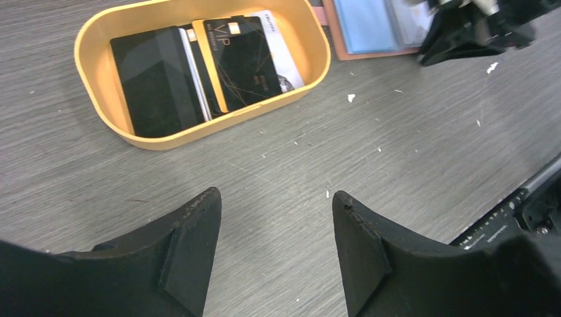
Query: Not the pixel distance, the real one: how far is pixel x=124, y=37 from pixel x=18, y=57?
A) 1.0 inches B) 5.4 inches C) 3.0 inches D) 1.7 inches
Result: C) 3.0 inches
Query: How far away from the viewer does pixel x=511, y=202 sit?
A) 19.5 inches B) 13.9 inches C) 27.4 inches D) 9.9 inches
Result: B) 13.9 inches
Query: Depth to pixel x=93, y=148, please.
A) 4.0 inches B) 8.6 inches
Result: B) 8.6 inches
